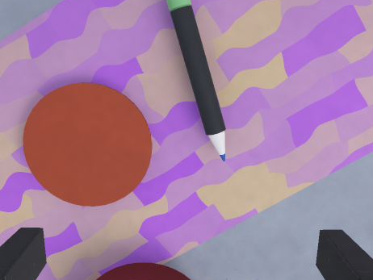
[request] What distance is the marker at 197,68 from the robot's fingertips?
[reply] 12.8 cm
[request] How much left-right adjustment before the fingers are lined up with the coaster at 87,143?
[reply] Left by 6.8 cm
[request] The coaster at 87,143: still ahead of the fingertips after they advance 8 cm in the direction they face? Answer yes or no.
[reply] Yes
